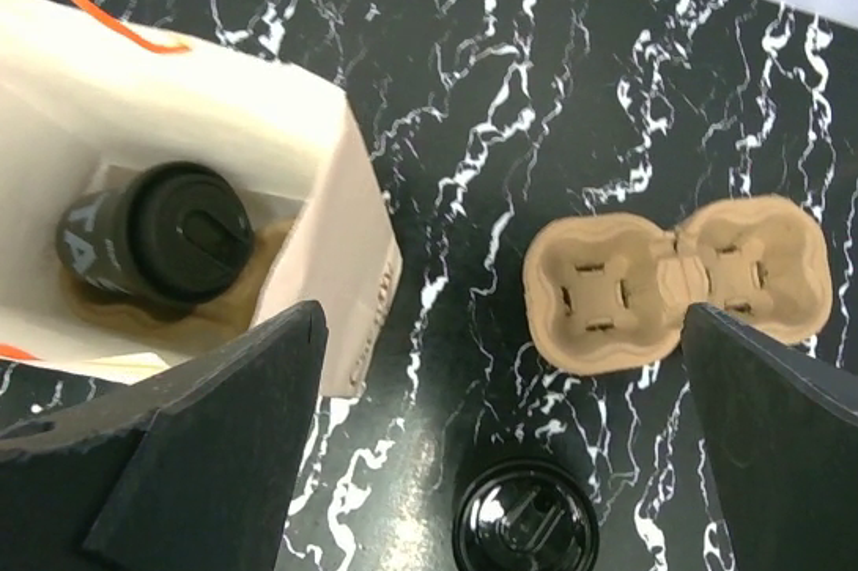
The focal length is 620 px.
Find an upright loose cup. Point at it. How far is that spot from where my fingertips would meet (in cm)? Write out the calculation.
Where the fingertips would meet: pixel (502, 316), depth ~ 14.9 cm
Upright loose cup: pixel (525, 532), depth ~ 38.3 cm
Ahead = object depth - fingertip depth = 38.3 - 14.9 = 23.4 cm
Right of the fingertips ~ 1.1 cm
Down from the fingertips ~ 16.6 cm
Distance = sqrt(ahead**2 + right**2 + down**2) = sqrt(23.4**2 + 1.1**2 + 16.6**2) = 28.7 cm
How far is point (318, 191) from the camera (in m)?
0.220
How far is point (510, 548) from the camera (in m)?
0.381
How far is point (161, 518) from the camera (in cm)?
7.9
